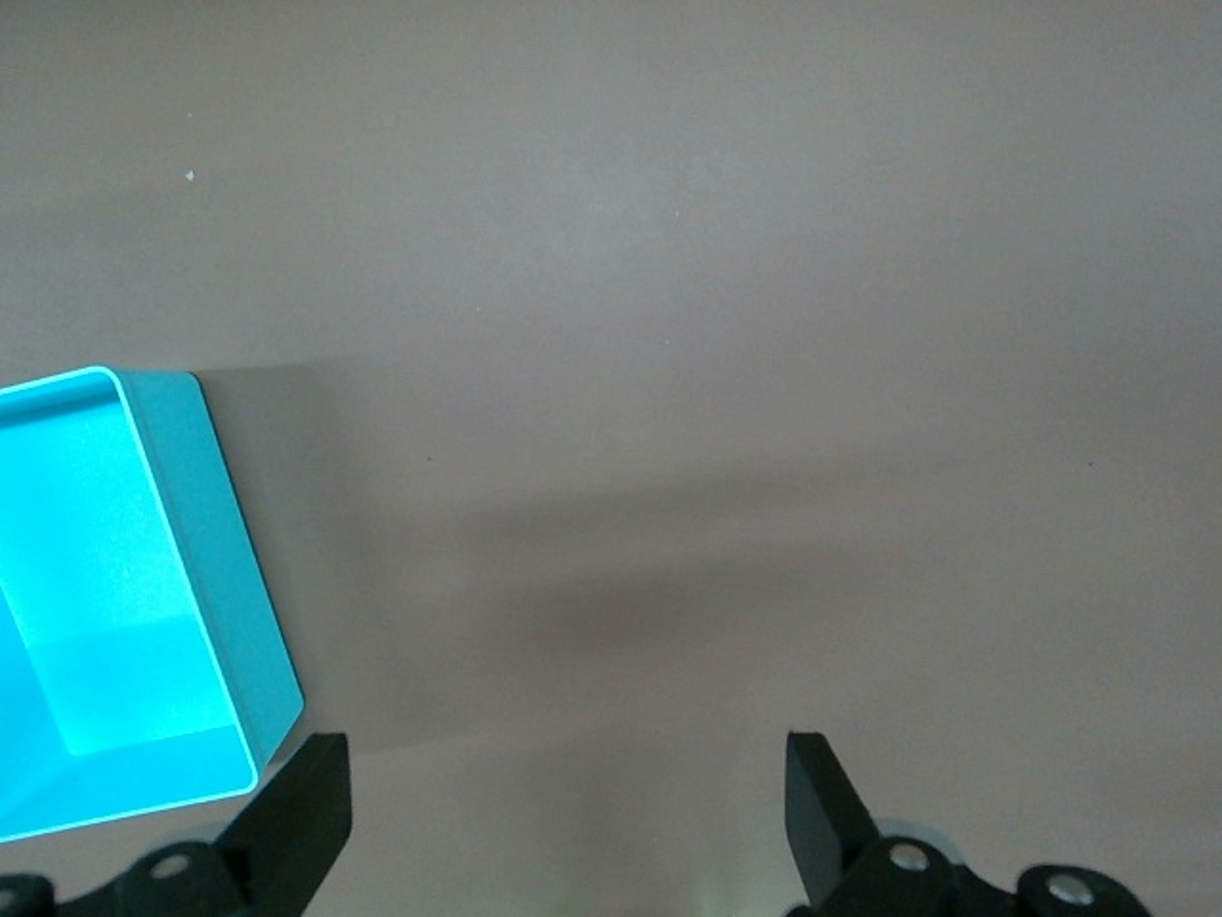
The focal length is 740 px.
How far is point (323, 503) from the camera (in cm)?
60.1
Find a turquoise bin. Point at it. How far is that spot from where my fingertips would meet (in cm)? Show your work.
Where the fingertips would meet: at (570, 746), depth ≈ 16.4 cm
Turquoise bin: at (149, 696), depth ≈ 63.3 cm
Ahead = object depth - fingertip depth = 63.3 - 16.4 = 46.9 cm
Right of the fingertips ≈ -39.3 cm
Down from the fingertips ≈ 13.6 cm
Distance = √(ahead² + right² + down²) = √(46.9² + (-39.3)² + 13.6²) = 62.7 cm
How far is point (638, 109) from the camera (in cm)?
53.6
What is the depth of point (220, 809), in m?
0.660
